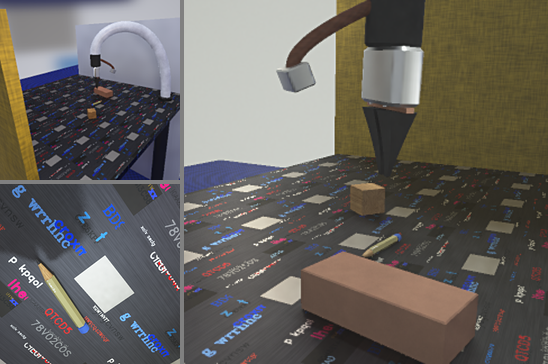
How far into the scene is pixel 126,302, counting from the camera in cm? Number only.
23.2
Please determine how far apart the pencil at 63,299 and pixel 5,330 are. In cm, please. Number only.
7.3
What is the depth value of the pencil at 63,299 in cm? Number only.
20.9
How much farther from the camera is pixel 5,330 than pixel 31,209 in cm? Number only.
4.2
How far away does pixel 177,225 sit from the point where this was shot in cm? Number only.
20.8
